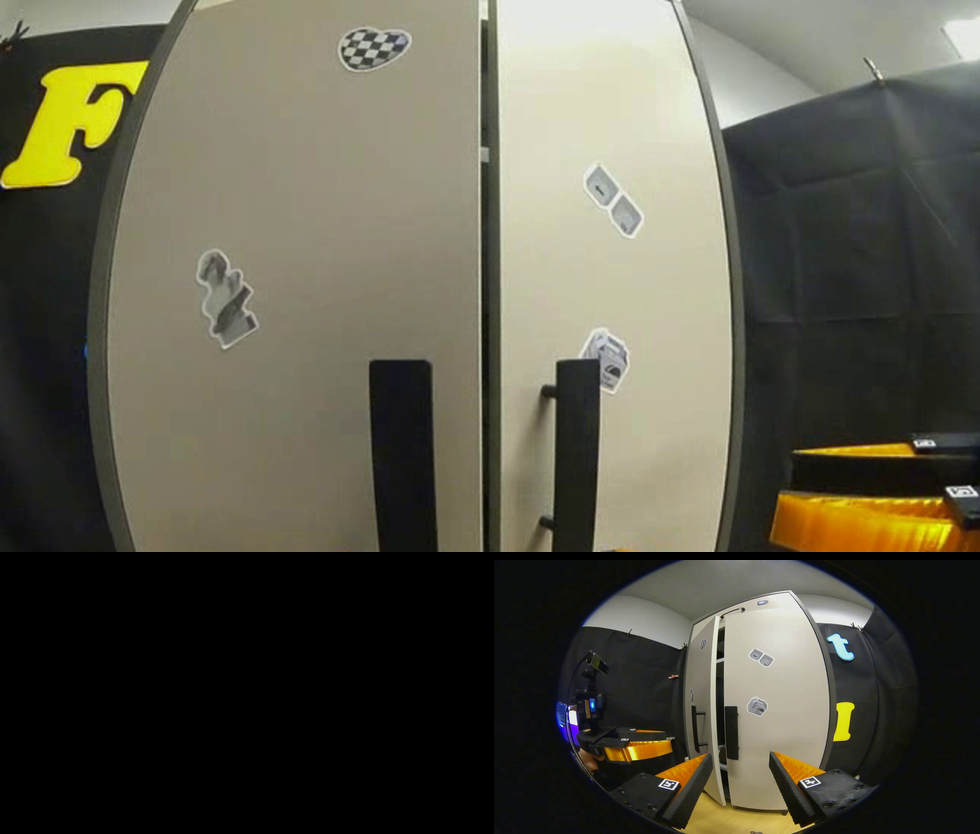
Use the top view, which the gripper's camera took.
- farther from camera: the surface at (678, 75) or the surface at (80, 195)? Tell me briefly.
- I'd go with the surface at (80, 195).
- How far off is the surface at (80, 195) from the surface at (678, 75)? Tell me briefly.
- 37.9 inches or so.
- I want to know how far the surface at (660, 29) is from the surface at (899, 275). Tell me briefly.
- ~35.2 inches
- Would you say the surface at (899, 275) lies more than 20 inches from where the camera is? Return a boolean.
- true
